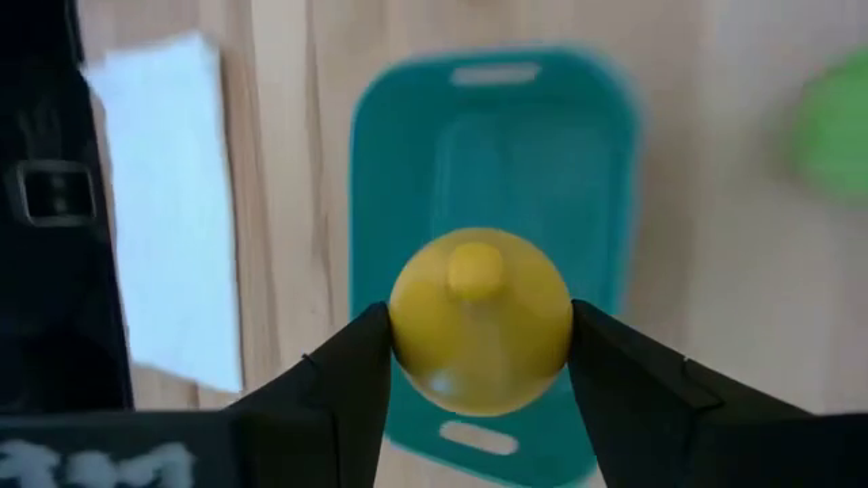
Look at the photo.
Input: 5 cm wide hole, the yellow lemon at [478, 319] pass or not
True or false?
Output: True
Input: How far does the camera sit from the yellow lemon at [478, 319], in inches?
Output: Around 3.5 in
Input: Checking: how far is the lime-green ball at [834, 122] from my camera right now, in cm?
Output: Around 12.7 cm
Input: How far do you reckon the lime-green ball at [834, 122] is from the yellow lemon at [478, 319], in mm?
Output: Around 125 mm
